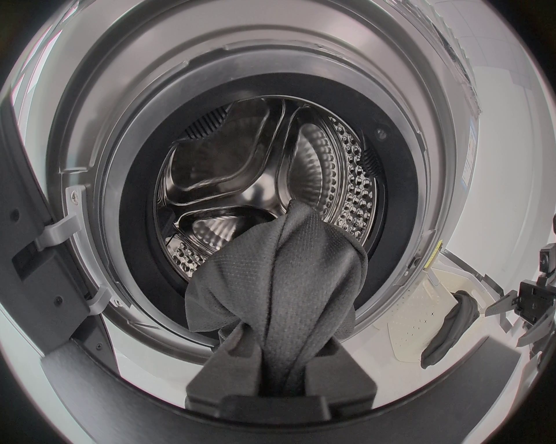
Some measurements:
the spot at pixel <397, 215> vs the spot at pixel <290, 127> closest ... spot at pixel <397, 215>
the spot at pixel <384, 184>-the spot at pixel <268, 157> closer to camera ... spot at pixel <384, 184>
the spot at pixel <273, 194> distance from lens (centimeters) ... 37.9
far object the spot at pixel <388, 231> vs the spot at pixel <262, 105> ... spot at pixel <262, 105>
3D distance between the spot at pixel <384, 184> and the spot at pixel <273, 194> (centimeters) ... 26.1
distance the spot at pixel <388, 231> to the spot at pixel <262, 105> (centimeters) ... 36.8
